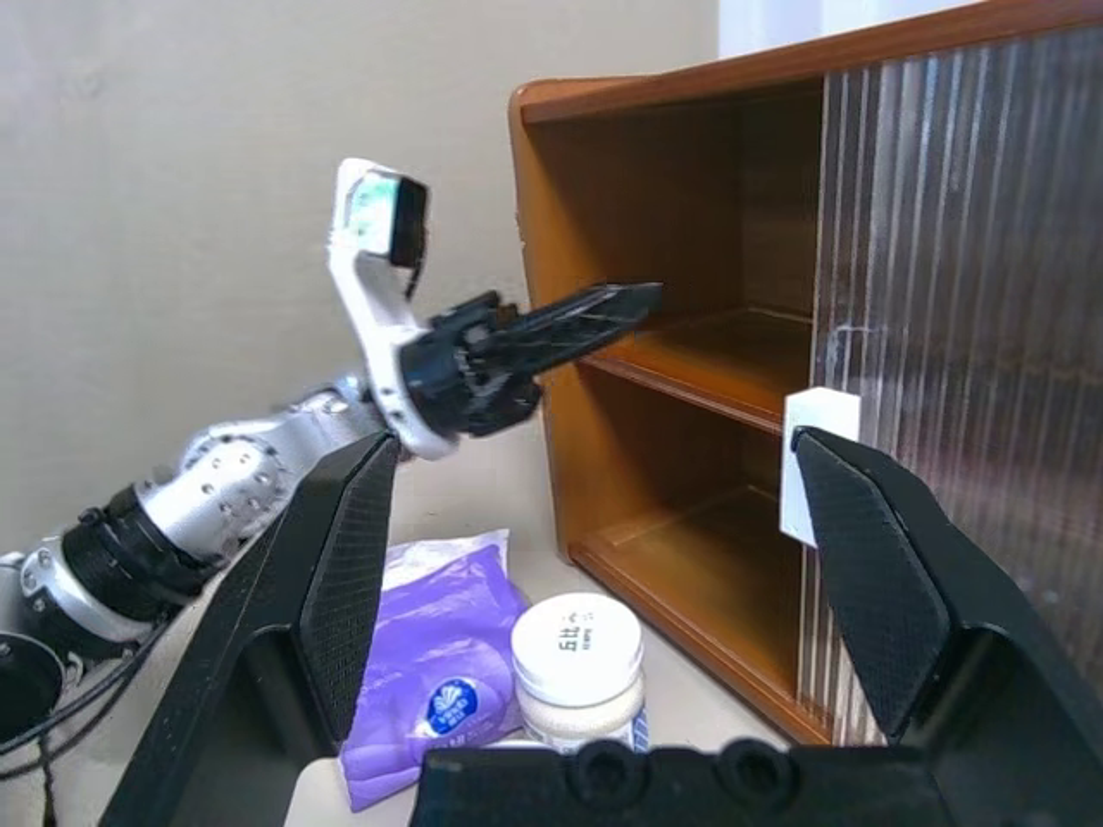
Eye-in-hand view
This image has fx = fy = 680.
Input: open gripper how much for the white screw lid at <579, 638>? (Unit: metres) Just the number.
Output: 0.050
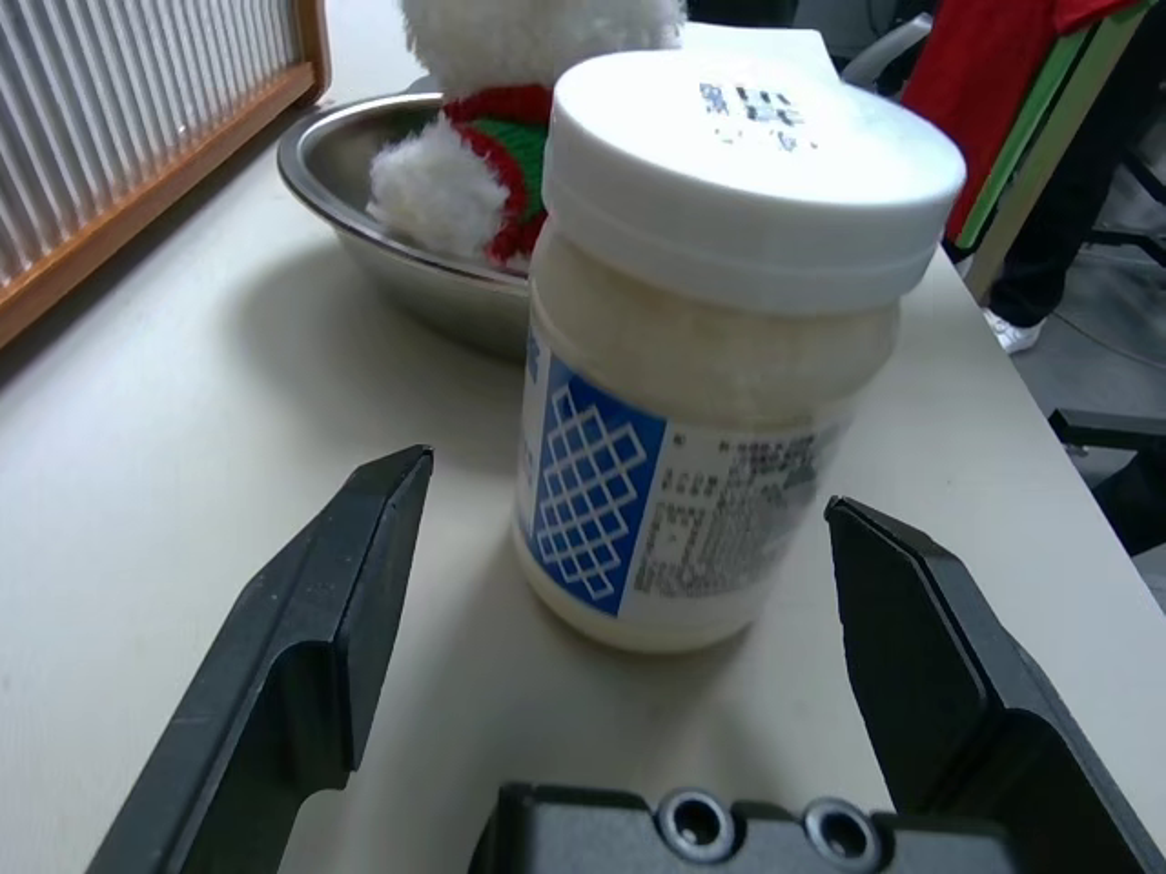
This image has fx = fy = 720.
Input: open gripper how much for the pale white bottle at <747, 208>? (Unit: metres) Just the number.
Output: 0.052
